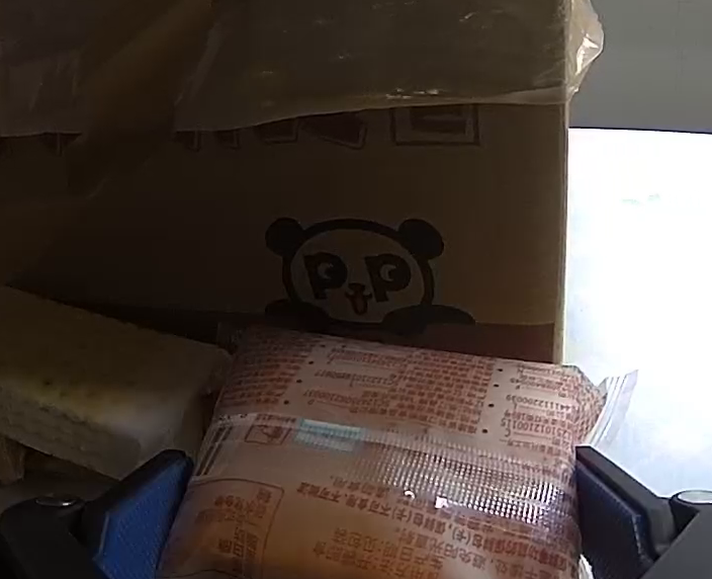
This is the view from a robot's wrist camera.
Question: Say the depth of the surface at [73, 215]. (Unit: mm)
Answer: Maybe 204 mm.

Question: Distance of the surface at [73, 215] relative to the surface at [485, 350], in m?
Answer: roughly 0.121 m

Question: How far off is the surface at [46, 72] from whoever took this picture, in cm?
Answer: 18.2 cm from the camera.

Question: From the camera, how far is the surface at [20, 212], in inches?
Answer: 8.0 in, roughly.

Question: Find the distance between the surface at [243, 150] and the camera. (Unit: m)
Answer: Roughly 0.183 m from the viewpoint.

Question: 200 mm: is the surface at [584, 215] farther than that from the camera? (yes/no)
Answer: Yes.

